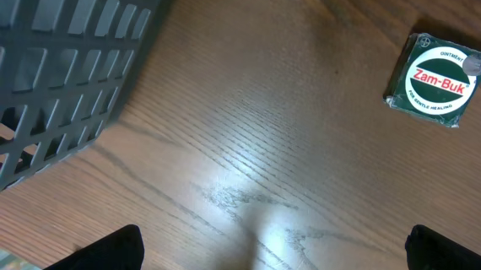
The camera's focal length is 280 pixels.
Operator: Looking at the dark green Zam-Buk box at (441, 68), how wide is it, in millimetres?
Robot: The dark green Zam-Buk box at (441, 68): about 65 millimetres.
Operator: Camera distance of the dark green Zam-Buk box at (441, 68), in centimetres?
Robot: About 22.6 centimetres from the camera.
